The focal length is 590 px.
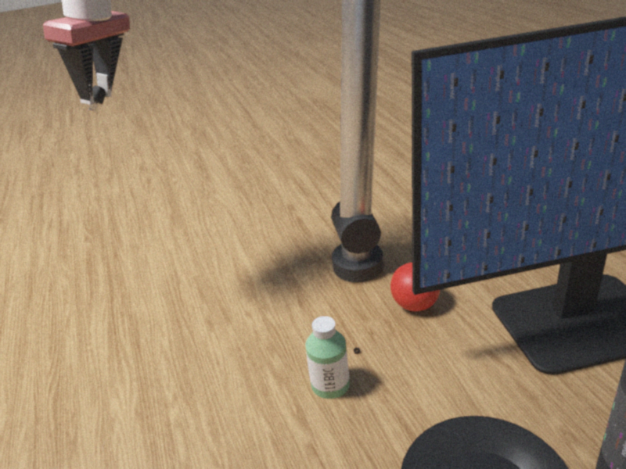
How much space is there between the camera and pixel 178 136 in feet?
5.371

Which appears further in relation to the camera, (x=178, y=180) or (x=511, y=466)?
(x=178, y=180)

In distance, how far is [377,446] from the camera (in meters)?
0.745

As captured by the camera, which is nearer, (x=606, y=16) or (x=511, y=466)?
(x=511, y=466)

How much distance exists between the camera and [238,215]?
125.1 cm

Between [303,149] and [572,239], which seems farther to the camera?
[303,149]

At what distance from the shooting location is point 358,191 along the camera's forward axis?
0.940 meters

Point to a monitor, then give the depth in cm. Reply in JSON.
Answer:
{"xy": [527, 182], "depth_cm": 72.6}

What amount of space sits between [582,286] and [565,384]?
0.150 metres

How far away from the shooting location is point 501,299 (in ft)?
3.073

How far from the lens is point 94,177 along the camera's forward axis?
146.9 centimetres

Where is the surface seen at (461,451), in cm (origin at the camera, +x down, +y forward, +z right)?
(26.7, 72.2, 18.2)

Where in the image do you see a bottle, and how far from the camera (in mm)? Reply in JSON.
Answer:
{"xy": [327, 359], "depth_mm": 774}

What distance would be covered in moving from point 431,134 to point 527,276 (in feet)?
1.454

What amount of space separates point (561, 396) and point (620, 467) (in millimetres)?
154

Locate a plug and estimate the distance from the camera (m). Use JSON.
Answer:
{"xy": [97, 98], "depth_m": 0.799}

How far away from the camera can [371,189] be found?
95.6cm

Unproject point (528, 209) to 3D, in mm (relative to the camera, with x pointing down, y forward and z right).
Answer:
(-32, 749, 274)

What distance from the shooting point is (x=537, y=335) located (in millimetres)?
864

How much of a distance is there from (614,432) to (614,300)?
338 mm
